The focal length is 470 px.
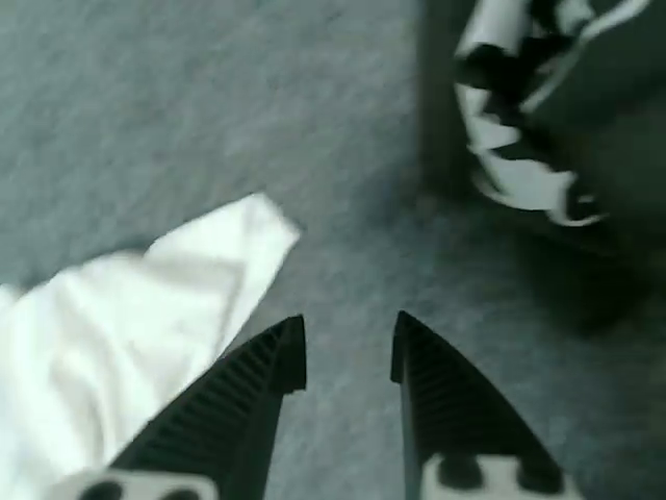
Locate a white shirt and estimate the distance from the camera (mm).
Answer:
[136,324], 210 mm

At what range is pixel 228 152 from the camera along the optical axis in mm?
234

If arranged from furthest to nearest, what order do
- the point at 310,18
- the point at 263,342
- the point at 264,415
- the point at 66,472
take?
the point at 310,18 > the point at 66,472 > the point at 263,342 > the point at 264,415

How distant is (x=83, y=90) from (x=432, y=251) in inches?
8.23

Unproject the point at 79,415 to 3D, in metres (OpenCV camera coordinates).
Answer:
(-0.110, 0.072, 0.205)

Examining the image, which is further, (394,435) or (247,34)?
(247,34)

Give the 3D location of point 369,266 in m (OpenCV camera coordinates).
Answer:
(0.017, 0.007, 0.211)

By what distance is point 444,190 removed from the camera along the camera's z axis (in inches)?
8.02

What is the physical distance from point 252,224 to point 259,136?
1.76 inches

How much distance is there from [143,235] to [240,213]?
6.0 cm

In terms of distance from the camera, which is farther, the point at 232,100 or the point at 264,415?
the point at 232,100

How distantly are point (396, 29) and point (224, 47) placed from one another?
0.087 metres

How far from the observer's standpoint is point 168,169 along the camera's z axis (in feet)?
0.795

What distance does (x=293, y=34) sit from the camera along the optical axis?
0.749 feet

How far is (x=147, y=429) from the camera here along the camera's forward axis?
87mm

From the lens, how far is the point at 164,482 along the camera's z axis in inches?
2.89

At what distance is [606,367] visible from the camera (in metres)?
0.183

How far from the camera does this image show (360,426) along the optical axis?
0.207 metres
